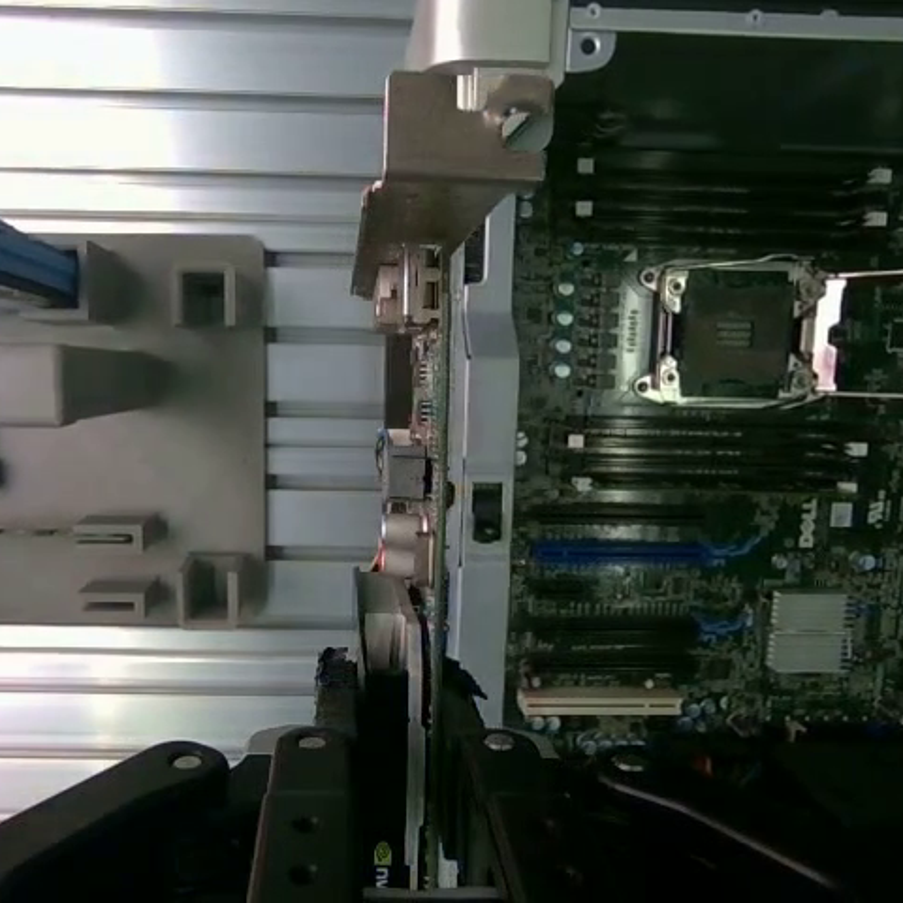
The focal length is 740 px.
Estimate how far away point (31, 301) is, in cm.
33.3
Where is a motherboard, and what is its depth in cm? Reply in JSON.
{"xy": [738, 512], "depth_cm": 39.6}
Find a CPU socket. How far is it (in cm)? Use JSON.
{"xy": [728, 318], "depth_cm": 38.1}
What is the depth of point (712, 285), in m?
0.38
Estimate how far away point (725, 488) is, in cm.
39.2
